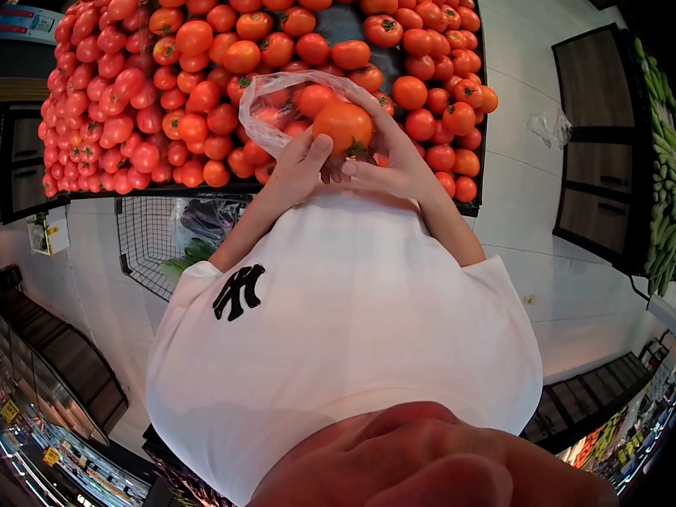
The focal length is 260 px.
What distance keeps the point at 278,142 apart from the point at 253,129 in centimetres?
4.9

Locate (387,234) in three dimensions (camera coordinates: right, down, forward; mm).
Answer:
(57, -22, 299)

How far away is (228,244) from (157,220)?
1.008 metres

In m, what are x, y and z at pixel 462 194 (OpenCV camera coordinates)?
(0.285, -0.132, 0.536)

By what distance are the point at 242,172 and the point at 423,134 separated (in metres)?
0.377

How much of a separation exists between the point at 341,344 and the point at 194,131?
1.549 feet

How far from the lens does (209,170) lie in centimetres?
47.2

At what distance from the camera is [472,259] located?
15.33 inches

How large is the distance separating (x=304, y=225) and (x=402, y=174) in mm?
125

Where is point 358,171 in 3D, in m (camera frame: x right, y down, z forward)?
(0.024, -0.089, 0.275)

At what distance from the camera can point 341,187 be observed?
1.166 ft

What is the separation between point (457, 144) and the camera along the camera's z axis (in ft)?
1.729

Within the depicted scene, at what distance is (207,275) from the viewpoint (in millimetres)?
343

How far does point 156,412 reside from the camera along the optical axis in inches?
5.90

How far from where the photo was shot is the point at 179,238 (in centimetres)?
109.3

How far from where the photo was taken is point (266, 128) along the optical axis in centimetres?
34.6

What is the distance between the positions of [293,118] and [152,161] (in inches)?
13.75

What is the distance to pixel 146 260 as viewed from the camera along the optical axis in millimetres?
1019
